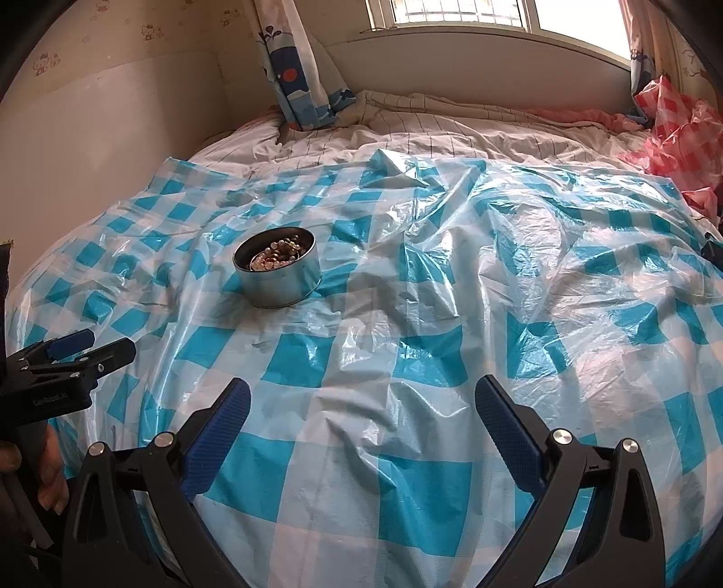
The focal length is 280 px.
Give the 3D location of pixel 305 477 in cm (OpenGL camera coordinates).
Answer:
(-3.4, -10.3, -13.8)

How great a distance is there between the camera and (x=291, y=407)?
0.615 feet

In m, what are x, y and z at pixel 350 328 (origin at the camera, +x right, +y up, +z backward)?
(-0.011, -0.022, -0.247)

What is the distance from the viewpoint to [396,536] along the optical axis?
10.5cm

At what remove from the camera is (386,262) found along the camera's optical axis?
29.2 cm

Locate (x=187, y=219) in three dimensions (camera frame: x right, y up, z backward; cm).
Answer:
(-39.7, 18.9, -51.8)

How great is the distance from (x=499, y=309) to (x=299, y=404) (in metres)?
0.161

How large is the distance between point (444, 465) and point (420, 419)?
35 mm

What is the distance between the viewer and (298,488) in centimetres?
13.3

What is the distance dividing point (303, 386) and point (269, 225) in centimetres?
30.9

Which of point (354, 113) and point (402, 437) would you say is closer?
point (402, 437)

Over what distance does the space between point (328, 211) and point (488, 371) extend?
1.186ft

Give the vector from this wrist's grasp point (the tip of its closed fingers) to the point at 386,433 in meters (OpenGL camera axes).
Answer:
(0.013, -0.042, -0.027)

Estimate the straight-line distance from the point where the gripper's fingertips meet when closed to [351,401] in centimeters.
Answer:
6.0

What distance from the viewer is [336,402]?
0.598 feet

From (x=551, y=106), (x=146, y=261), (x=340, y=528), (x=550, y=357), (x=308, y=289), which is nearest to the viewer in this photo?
(x=340, y=528)

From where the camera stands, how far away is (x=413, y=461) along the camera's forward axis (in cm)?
14.0

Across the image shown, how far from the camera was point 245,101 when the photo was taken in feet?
3.194

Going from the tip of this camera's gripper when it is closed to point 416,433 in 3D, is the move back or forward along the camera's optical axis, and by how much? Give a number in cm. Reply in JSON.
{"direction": "forward", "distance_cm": 2.4}

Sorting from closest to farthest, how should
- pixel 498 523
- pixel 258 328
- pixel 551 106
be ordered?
1. pixel 498 523
2. pixel 258 328
3. pixel 551 106

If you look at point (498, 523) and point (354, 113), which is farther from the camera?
point (354, 113)

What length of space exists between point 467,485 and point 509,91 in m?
1.213

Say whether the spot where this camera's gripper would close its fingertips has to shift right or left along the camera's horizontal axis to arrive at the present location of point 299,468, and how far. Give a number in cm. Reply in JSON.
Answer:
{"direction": "left", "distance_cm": 3.9}

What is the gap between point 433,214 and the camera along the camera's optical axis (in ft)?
1.091

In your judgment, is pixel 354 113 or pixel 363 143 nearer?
pixel 363 143

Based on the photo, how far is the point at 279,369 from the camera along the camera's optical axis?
225mm

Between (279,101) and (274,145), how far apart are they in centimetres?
22.4
